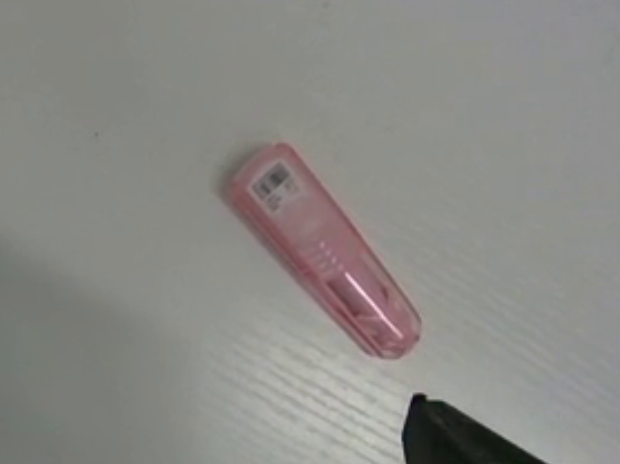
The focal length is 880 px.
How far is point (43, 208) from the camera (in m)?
0.297
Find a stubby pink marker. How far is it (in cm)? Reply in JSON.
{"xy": [277, 190], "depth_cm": 29.3}
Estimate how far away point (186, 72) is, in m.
0.303
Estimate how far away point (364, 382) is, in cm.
30.7
